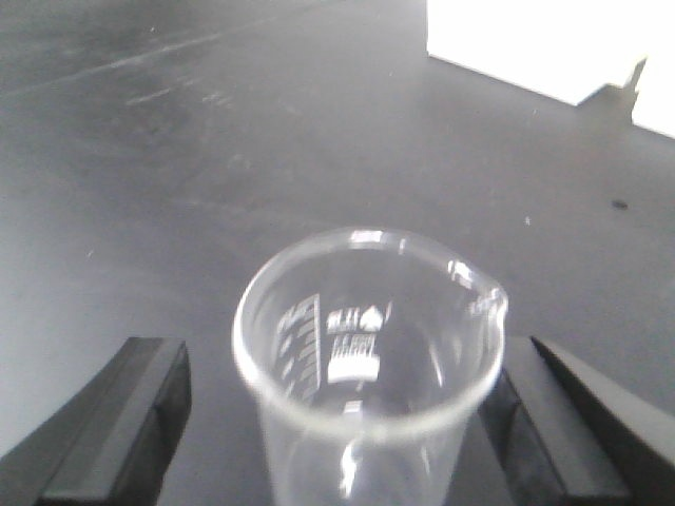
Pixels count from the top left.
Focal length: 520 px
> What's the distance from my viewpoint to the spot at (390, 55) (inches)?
18
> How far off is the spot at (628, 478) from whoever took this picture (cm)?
7
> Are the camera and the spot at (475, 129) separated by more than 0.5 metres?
No
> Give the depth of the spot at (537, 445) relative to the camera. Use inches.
3
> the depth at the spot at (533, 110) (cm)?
37
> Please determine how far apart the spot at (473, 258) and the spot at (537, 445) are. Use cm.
18
